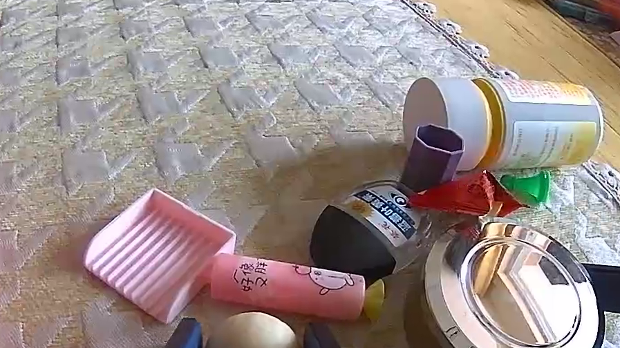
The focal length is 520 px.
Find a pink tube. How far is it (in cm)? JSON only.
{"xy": [285, 286], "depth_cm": 17.3}
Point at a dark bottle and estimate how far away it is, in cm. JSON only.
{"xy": [364, 230], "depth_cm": 19.1}
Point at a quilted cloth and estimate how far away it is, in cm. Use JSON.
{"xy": [119, 58], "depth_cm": 29.7}
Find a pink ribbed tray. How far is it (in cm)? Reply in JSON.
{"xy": [158, 255], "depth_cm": 19.3}
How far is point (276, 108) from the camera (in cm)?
26.9
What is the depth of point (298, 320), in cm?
17.6
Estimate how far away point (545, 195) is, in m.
0.22
